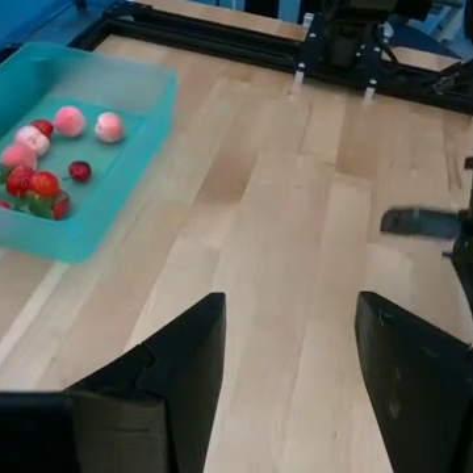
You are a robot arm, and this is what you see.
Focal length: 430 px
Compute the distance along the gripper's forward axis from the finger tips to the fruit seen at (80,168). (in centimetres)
around 34.7 centimetres
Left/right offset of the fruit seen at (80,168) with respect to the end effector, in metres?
0.194 metres to the left
